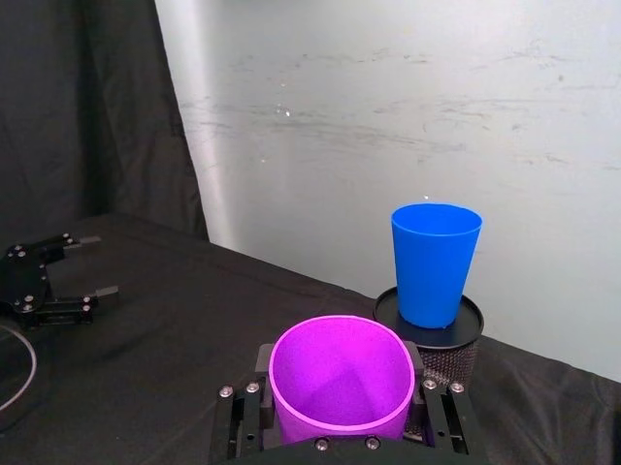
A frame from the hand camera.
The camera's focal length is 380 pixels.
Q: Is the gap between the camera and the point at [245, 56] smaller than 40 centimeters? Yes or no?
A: No
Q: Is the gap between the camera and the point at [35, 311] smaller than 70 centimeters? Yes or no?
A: Yes
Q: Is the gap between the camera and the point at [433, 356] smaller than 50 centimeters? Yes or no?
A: Yes
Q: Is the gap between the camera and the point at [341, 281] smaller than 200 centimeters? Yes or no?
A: Yes
